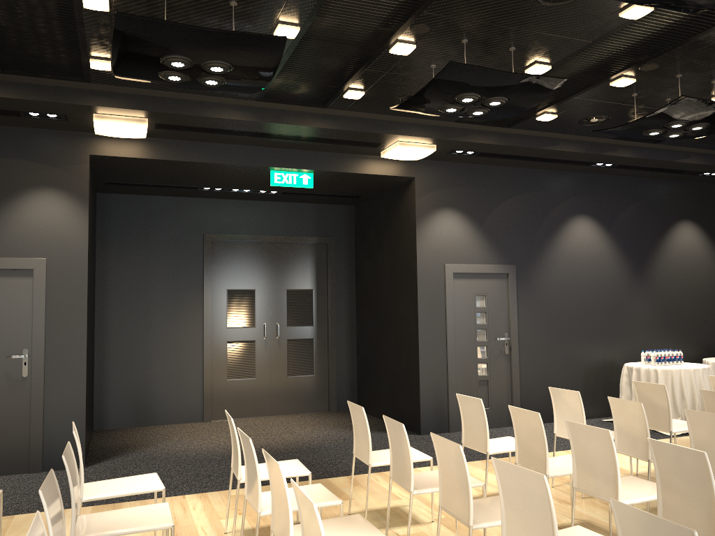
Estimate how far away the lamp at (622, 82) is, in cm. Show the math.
Endpoints: (610, 86), (635, 77)
Actual size ≈ 24.0 cm
Size in the image = √((635 − 610)² + (86 − 77)²) = 27 px
Focal length ≈ 620 px
Distance from the camera = focal length × actual size / size in the image = 620 × 24.0 / 27 = 551.1 cm
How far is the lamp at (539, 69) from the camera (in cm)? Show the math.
Endpoints: (526, 68), (550, 69)
Actual size ≈ 21.1 cm
Size in the image = √((550 − 526)² + (69 − 68)²) = 24 px
Distance from the camera = focal length × actual size / size in the image = 620 × 21.1 / 24 = 545.1 cm
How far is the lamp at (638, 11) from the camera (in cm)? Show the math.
Endpoints: (618, 15), (653, 8)
Actual size ≈ 25.4 cm
Size in the image = √((653 − 618)² + (15 − 8)²) = 36 px
Distance from the camera = focal length × actual size / size in the image = 620 × 25.4 / 36 = 437.4 cm
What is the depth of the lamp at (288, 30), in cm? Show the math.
Endpoints: (275, 28), (298, 33)
Actual size ≈ 17.7 cm
Size in the image = √((298 − 275)² + (33 − 28)²) = 24 px
Distance from the camera = focal length × actual size / size in the image = 620 × 17.7 / 24 = 457.2 cm
